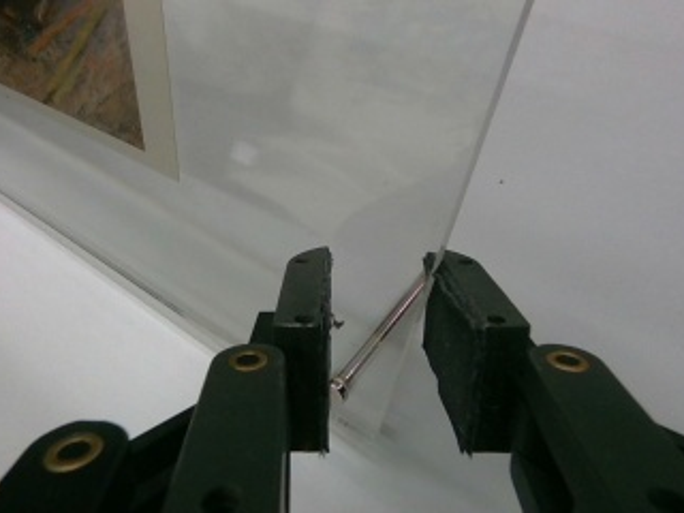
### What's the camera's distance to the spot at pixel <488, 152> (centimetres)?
21.3 centimetres

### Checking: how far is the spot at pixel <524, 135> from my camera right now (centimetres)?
21.9 centimetres

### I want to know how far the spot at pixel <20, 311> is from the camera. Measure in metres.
0.172 metres

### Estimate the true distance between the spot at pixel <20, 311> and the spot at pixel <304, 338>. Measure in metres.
0.149 metres

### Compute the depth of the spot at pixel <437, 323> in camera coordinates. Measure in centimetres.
9.8 centimetres

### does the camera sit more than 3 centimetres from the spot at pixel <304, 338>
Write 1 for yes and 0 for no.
1

